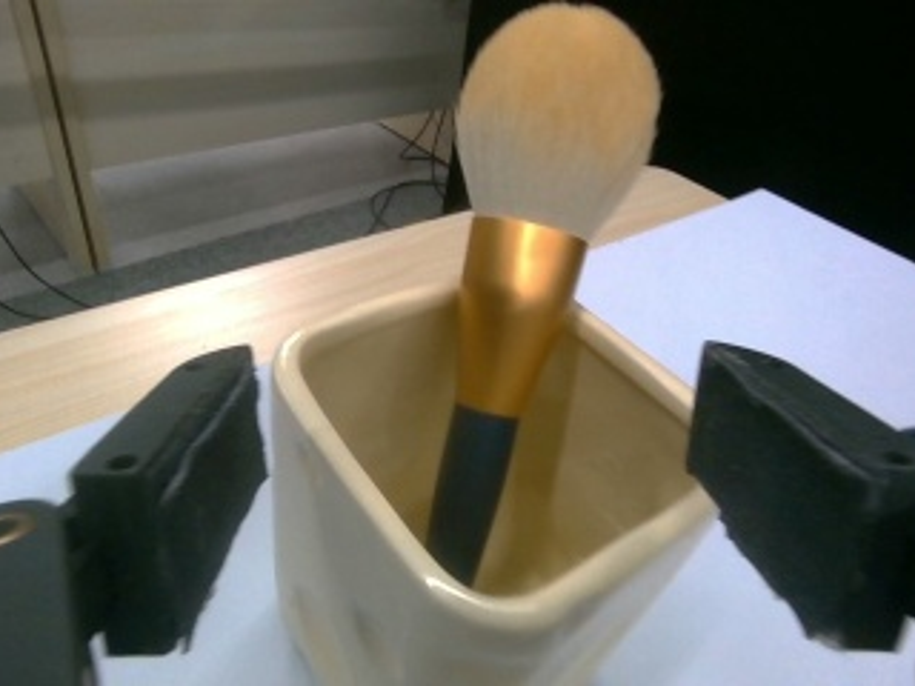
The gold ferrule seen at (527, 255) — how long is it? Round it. close to 4 centimetres
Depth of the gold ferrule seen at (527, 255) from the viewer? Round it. I'd say 14 centimetres.
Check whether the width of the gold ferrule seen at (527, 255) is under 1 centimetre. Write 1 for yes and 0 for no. 0
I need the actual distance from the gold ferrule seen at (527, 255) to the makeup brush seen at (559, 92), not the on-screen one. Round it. roughly 4 centimetres
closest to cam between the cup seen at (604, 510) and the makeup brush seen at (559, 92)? The makeup brush is closest.
